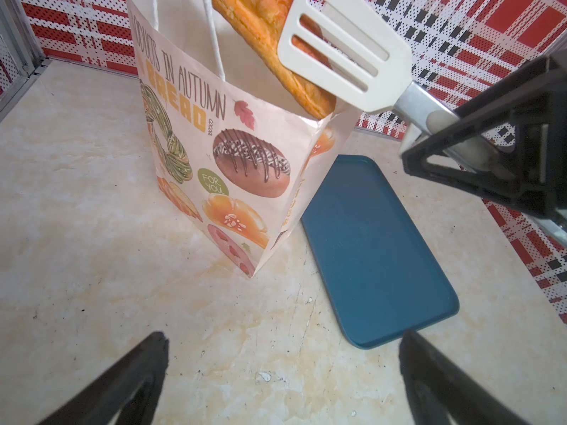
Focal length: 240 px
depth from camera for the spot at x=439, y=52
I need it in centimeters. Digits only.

61.2

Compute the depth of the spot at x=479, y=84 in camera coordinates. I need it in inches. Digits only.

27.1

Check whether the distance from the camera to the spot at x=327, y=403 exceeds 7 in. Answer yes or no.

Yes.

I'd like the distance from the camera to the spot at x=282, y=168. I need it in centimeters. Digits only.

20.2

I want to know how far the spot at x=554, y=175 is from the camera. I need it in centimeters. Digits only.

11.3

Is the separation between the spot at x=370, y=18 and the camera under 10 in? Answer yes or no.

Yes.

